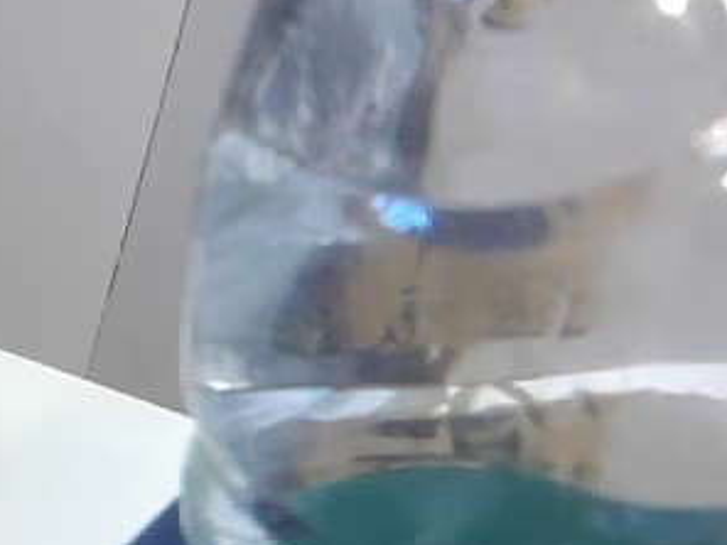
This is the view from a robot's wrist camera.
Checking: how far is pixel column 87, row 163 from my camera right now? 1946 mm
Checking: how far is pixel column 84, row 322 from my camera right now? 2050 mm
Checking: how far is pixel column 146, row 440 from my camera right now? 755 mm
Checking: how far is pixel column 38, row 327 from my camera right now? 2066 mm
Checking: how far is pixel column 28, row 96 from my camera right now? 1920 mm
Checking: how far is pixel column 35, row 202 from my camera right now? 1985 mm
